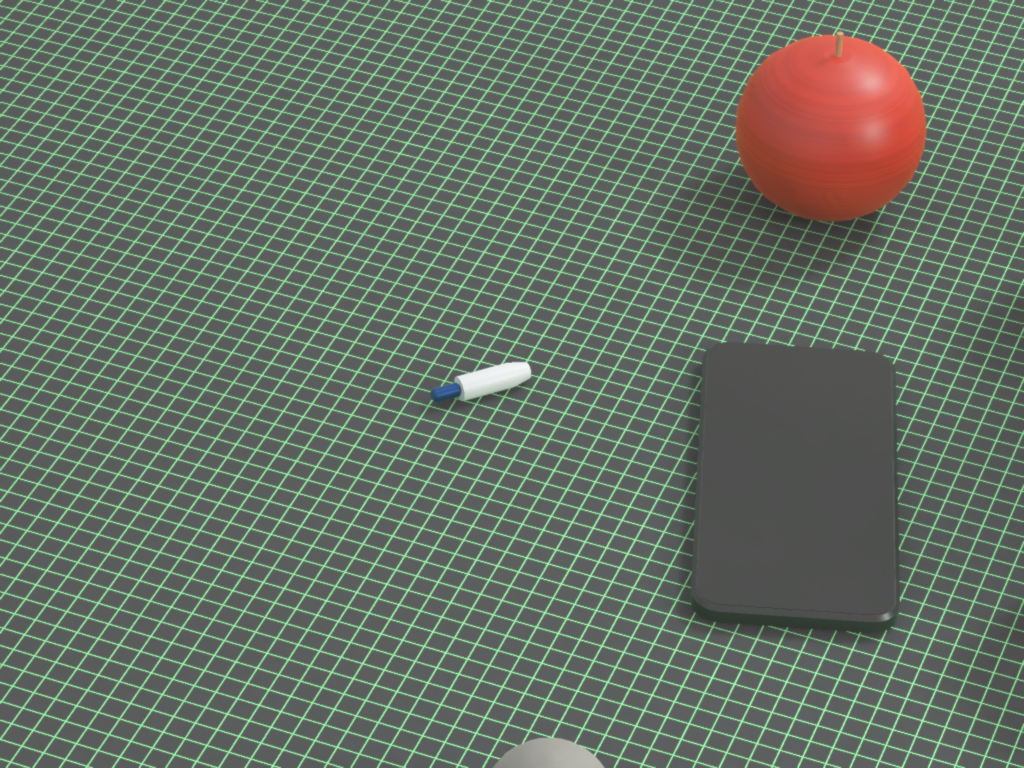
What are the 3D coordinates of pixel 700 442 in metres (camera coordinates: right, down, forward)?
(0.069, 0.021, 1.288)

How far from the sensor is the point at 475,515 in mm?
1264

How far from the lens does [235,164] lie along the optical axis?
1427mm

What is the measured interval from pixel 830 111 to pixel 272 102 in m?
0.244

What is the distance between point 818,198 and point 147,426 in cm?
27.9

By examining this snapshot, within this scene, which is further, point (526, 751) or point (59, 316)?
point (59, 316)

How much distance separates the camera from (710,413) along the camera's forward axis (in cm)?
129.9

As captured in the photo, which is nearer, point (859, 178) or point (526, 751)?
point (526, 751)

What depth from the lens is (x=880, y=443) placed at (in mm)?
1288

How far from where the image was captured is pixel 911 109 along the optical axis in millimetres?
1375

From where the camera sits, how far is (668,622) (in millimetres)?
1223

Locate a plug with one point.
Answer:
[483,382]

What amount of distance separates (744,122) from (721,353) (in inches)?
4.27

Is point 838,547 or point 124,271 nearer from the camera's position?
point 838,547

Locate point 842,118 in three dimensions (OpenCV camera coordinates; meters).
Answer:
(0.127, -0.102, 1.360)

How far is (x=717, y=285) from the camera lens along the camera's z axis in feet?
4.504

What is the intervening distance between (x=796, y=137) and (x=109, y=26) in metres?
0.318

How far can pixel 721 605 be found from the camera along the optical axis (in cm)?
121.9
